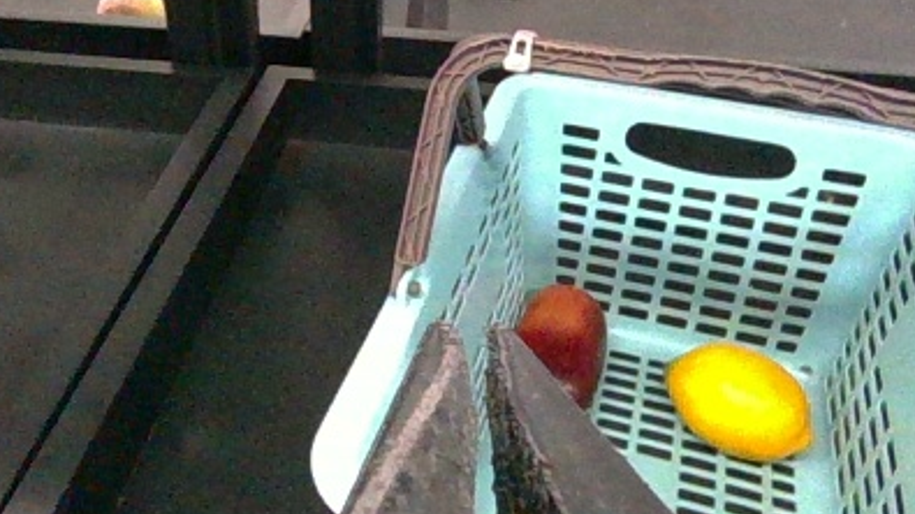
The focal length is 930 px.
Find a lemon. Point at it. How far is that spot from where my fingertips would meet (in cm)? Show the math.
Where the fingertips would meet: pixel (467, 323), depth ≈ 10.2 cm
Lemon: pixel (737, 399), depth ≈ 57.3 cm
Ahead = object depth - fingertip depth = 57.3 - 10.2 = 47.1 cm
Right of the fingertips ≈ 21.6 cm
Down from the fingertips ≈ 13.4 cm
Total distance = √(ahead² + right² + down²) = √(47.1² + 21.6² + 13.4²) = 53.5 cm
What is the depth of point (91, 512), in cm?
53.2
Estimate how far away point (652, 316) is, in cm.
67.3
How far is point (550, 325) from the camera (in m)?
0.61
